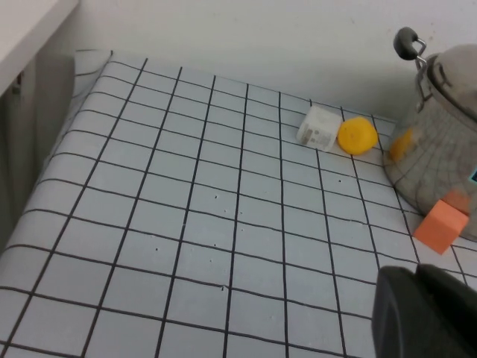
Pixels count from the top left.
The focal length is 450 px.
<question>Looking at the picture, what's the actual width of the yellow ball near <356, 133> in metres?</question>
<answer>0.048 meters</answer>
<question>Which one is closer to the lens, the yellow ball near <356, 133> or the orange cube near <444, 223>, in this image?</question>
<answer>The orange cube</answer>
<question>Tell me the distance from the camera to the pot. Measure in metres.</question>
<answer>0.529 meters</answer>
